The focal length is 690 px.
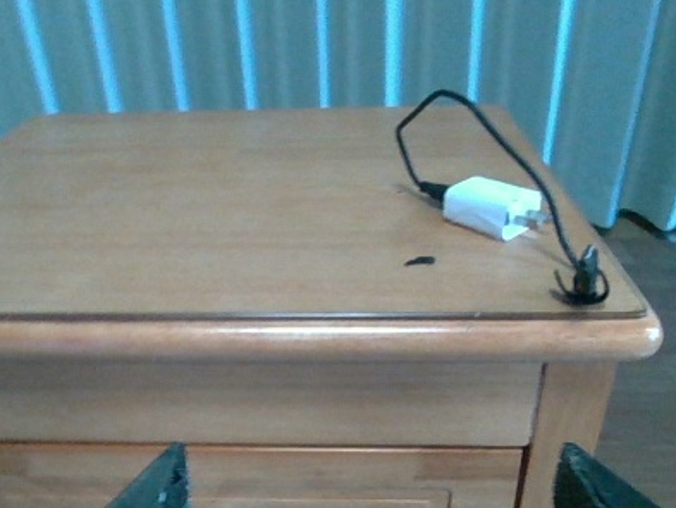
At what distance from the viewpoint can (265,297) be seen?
1.190 ft

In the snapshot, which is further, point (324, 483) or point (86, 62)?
point (86, 62)

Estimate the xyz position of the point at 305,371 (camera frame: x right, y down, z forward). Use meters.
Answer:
(-0.018, 0.063, 0.366)

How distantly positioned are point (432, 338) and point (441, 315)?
1.2 centimetres

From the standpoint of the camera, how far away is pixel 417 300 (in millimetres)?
357

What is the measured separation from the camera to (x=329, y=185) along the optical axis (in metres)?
0.51

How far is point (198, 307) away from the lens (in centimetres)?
35.4

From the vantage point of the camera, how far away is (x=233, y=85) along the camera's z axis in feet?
4.35

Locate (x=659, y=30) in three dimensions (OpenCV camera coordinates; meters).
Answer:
(0.581, -0.403, 1.296)

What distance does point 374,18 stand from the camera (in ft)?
4.12

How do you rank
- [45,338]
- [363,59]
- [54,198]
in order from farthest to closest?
[363,59]
[54,198]
[45,338]

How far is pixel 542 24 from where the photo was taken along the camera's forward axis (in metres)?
1.26

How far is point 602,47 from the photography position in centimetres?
129.1

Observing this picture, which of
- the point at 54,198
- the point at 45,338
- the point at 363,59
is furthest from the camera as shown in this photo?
the point at 363,59

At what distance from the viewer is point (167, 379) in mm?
370

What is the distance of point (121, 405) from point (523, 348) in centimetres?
22.3

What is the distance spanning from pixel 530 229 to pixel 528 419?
4.60 inches

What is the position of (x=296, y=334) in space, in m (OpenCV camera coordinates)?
(-0.021, 0.041, 0.345)

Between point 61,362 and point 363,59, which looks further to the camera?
point 363,59

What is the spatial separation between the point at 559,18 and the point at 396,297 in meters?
1.05

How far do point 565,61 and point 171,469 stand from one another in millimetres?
1359

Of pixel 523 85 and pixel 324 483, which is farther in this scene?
pixel 523 85

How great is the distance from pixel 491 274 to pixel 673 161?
118.6 centimetres
